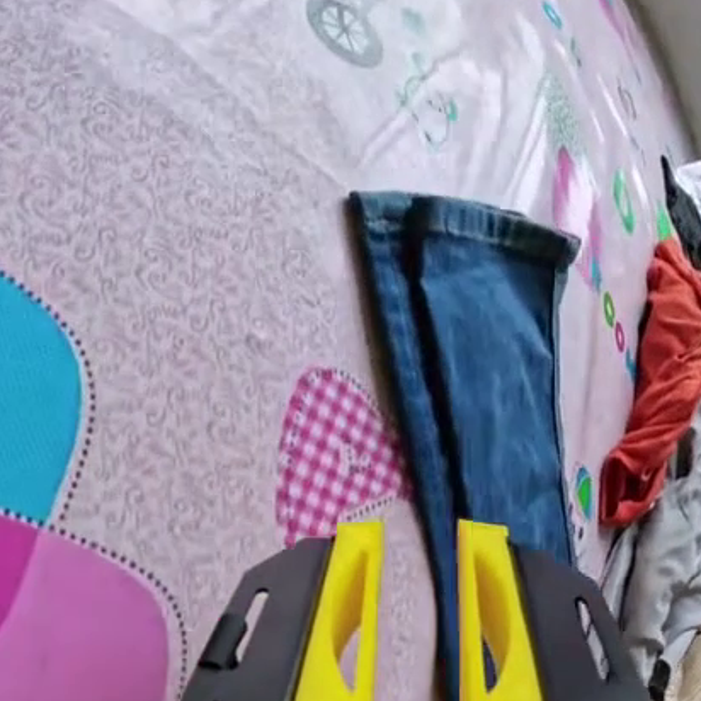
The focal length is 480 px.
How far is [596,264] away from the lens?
50.1 centimetres

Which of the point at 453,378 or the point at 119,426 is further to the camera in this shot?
the point at 453,378

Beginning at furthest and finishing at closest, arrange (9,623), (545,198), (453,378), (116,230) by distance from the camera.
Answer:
1. (545,198)
2. (453,378)
3. (116,230)
4. (9,623)

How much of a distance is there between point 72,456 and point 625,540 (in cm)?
57.7

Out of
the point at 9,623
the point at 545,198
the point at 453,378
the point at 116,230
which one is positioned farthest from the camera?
the point at 545,198

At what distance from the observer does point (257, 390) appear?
0.196 metres

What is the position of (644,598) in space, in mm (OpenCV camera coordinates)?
(349, 265, 440)

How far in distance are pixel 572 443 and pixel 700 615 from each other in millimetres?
383

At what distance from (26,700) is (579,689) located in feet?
0.549

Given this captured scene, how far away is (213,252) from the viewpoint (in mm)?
192

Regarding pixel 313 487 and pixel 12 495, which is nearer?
pixel 12 495

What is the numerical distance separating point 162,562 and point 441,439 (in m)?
0.153

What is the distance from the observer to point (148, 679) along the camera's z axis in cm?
13.9

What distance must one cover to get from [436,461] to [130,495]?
0.497 feet

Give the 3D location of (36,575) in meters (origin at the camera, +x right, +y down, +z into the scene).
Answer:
(-0.104, 0.062, 0.125)

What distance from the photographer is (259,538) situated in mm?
184

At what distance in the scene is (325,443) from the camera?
0.216m

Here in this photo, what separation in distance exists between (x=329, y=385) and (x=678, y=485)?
0.531 meters

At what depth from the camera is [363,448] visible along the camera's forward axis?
23.0cm

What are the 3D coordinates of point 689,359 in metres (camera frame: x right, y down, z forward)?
(0.429, -0.021, 0.536)

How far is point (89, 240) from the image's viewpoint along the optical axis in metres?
0.159

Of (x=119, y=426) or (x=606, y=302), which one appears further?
(x=606, y=302)

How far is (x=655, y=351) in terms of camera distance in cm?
57.1
